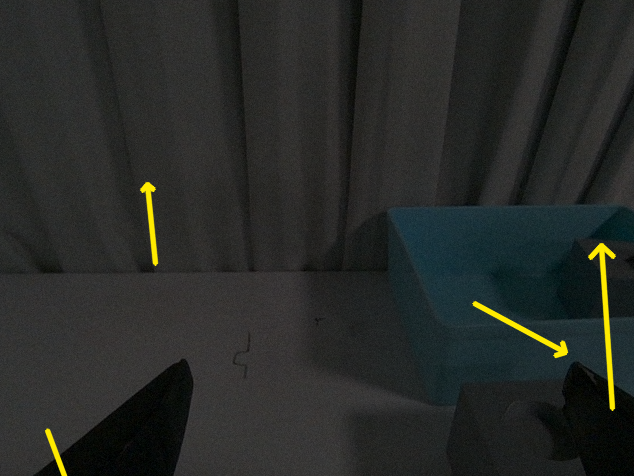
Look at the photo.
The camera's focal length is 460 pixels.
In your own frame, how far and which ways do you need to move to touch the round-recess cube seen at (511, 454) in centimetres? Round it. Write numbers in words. Right: eleven centimetres, down: eighteen centimetres, forward: eleven centimetres
